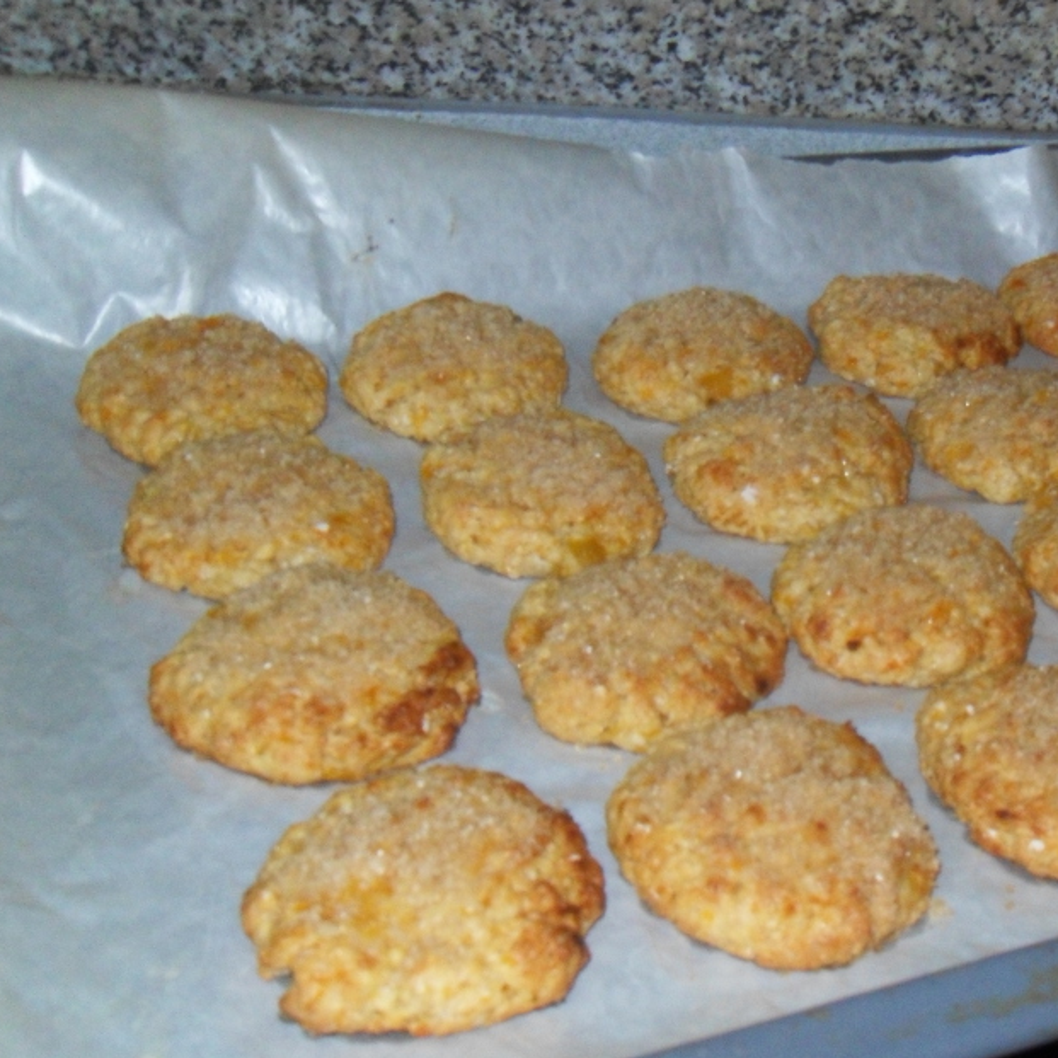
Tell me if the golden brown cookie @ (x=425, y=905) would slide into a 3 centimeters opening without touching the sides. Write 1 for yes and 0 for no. 0
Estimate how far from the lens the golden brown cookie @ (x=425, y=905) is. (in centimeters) Around 47.9 centimeters.
